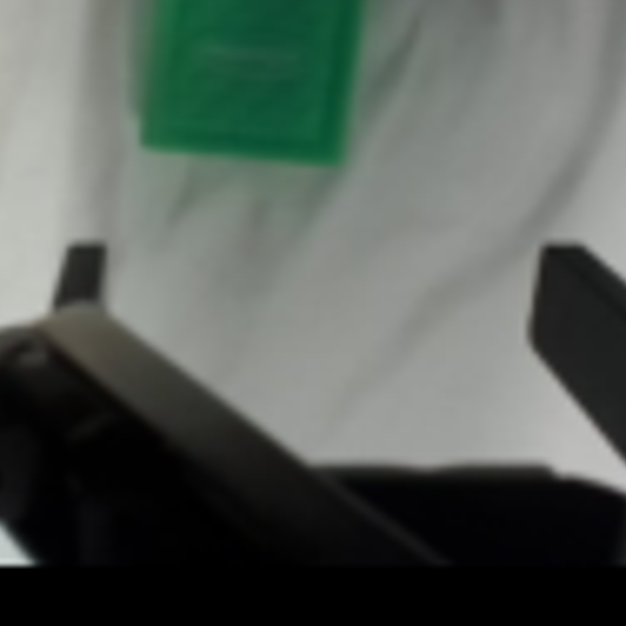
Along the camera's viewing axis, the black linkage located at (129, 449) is 0.09 m out.
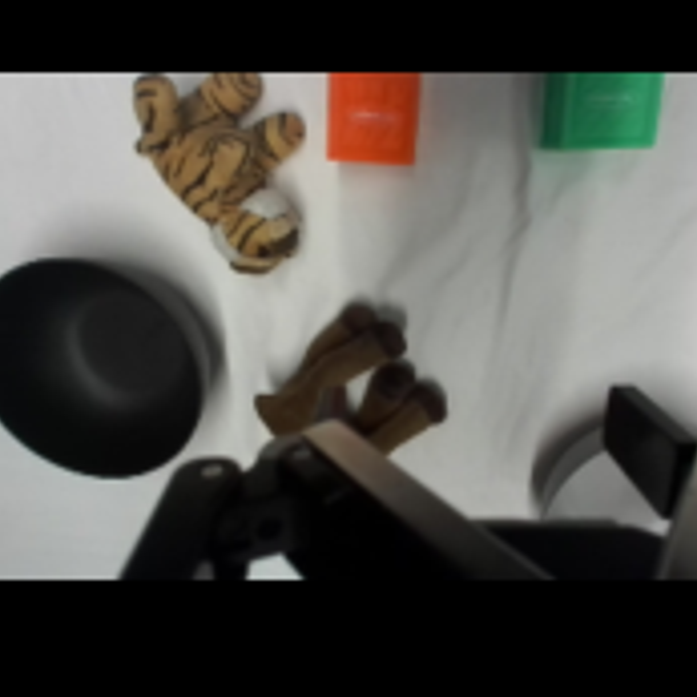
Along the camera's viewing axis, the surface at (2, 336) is 0.41 m out.
